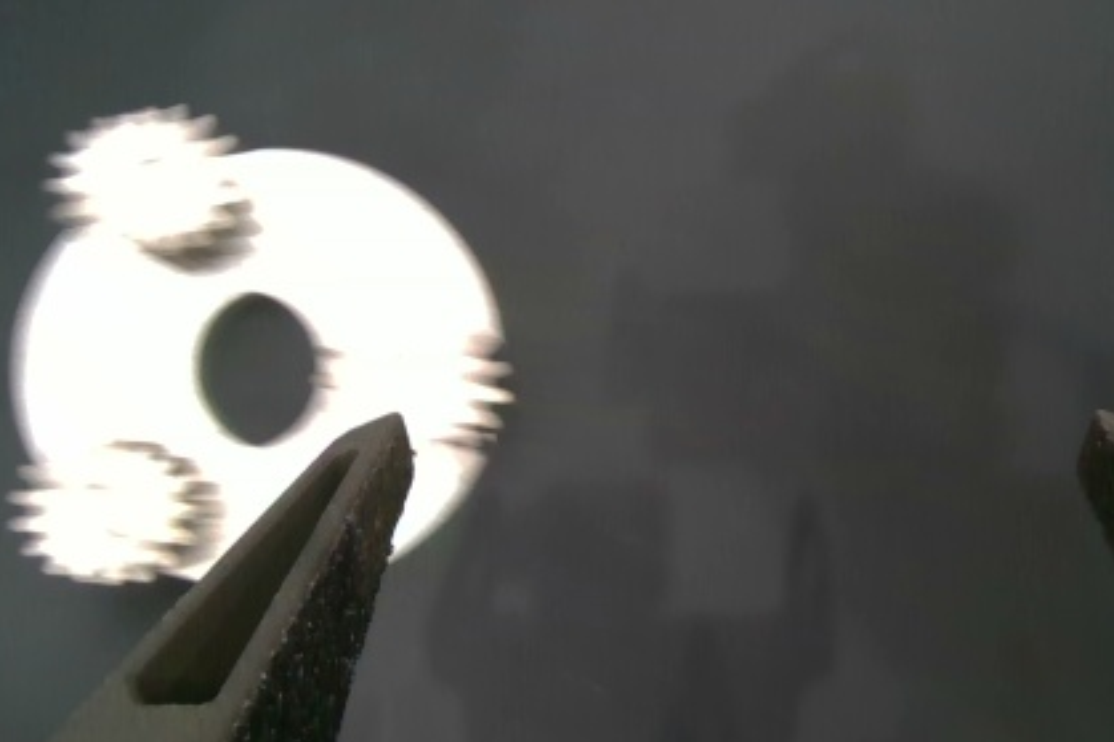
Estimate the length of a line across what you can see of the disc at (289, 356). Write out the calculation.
True size ≈ 15.6 cm
Edge pixels: (15, 389), (501, 332)
Apparent size = √((501 - 15)² + (389 - 332)²) = 489 px
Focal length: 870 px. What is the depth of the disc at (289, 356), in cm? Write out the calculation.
Distance from the camera = focal length × true size / apparent size = 870 × 15.6 / 489 = 27.8 cm
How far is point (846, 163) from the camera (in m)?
0.302
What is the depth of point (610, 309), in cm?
29.4
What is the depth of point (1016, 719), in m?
0.304
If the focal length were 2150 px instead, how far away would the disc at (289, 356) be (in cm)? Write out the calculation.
Distance from the camera = focal length × true size / apparent size = 2150 × 15.6 / 489 = 68.6 cm
